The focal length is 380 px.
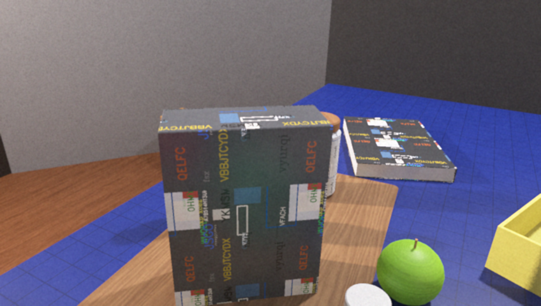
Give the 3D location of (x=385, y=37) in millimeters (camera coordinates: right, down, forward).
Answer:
(329, -329, 1095)

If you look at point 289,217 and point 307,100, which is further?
point 307,100

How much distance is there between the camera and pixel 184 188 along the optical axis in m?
0.327

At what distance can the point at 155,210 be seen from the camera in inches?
21.31

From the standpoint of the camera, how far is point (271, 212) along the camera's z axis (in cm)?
35.3

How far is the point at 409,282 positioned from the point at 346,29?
0.921 meters

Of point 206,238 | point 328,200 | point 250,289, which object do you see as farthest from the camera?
point 328,200

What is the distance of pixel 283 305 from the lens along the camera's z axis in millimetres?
389

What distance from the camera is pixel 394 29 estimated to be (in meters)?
1.076

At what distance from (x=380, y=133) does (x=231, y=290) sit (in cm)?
49.0

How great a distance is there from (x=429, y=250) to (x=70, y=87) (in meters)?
2.573

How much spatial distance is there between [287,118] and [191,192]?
0.106 meters

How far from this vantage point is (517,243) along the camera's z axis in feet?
1.358

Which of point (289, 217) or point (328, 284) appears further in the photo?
point (328, 284)

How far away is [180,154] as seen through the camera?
1.030ft

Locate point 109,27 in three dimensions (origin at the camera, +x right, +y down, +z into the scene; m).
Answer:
(-1.013, -0.792, 2.412)

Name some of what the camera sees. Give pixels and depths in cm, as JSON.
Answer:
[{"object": "book", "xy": [395, 150], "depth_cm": 68.6}, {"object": "box", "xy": [244, 200], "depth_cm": 34.3}]

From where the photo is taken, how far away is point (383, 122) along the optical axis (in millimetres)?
821
